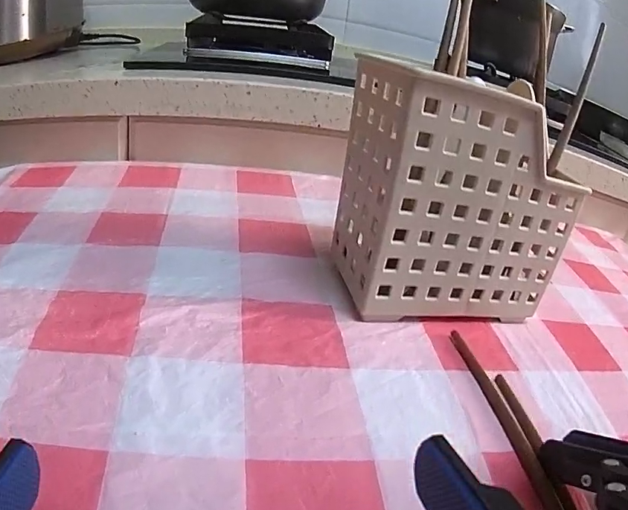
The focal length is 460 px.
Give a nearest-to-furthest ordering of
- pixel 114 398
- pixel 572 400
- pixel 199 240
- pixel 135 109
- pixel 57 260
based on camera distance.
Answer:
pixel 114 398 < pixel 572 400 < pixel 57 260 < pixel 199 240 < pixel 135 109

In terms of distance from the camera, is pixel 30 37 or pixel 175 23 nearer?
pixel 30 37

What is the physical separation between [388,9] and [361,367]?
97.4cm

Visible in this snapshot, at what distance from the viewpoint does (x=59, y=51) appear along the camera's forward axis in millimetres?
691

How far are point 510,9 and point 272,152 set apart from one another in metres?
0.534

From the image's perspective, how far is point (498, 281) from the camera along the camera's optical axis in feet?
0.926

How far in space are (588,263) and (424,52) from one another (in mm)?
751

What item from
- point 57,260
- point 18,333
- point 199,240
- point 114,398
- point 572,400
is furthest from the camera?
point 199,240

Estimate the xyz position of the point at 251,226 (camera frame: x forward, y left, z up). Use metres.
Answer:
(0.364, 0.050, 0.023)

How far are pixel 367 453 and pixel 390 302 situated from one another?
0.339 ft

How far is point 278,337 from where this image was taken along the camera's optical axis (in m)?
0.247

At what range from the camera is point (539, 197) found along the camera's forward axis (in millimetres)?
257

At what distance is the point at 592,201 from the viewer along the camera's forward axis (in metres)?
0.574

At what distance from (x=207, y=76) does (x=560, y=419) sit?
1.425 ft

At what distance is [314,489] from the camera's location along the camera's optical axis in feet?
0.547

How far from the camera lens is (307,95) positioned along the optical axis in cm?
44.3

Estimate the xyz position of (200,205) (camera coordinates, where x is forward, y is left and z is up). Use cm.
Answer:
(38.5, 9.6, 4.3)

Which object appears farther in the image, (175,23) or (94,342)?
(175,23)

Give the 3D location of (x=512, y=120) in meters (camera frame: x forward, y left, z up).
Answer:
(0.226, -0.109, 0.074)

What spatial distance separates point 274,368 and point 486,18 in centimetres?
74.8

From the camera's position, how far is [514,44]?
68.6 centimetres

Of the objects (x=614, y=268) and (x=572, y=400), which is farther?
(x=614, y=268)

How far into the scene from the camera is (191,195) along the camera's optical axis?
1.324 feet
